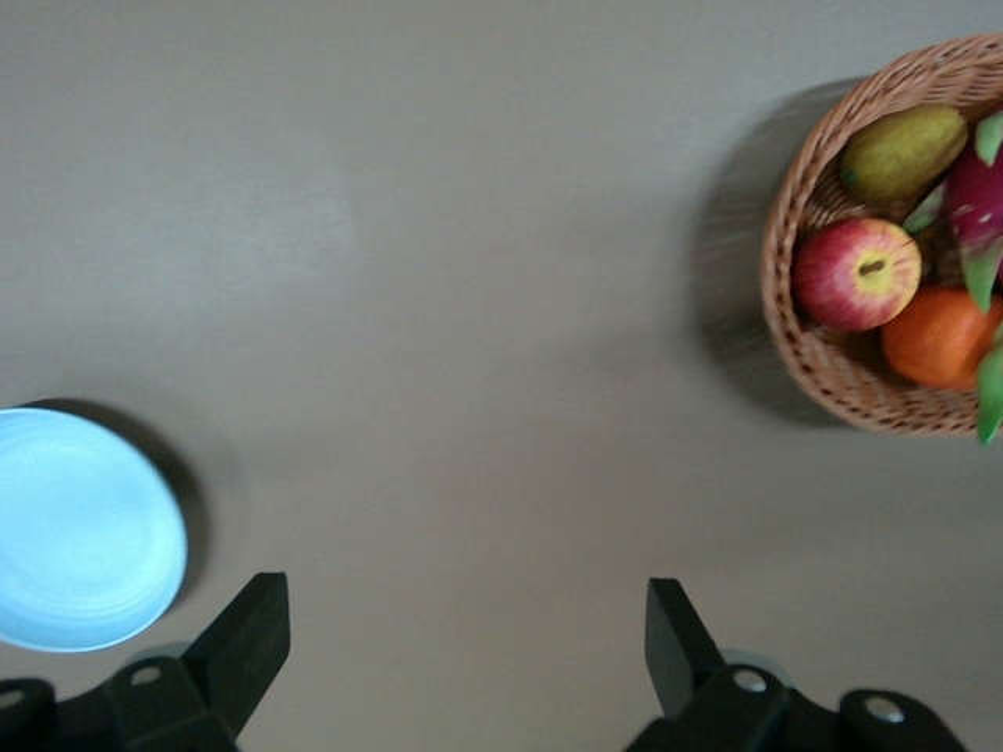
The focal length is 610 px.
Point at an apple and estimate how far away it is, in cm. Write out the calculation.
Position in the image: (858, 270)
Endpoints: (856, 218), (856, 329)
Size in the image = 329 - 218 = 111 px
Actual size ~ 6.7 cm
Distance from the camera = focal length * actual size / size in the image = 610 * 6.7 / 111 = 36.8 cm
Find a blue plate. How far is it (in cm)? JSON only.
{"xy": [91, 525], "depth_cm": 46.7}
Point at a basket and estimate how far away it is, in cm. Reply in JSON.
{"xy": [840, 368], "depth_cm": 42.0}
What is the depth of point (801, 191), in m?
0.358
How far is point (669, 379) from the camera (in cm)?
45.6
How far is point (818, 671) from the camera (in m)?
0.522
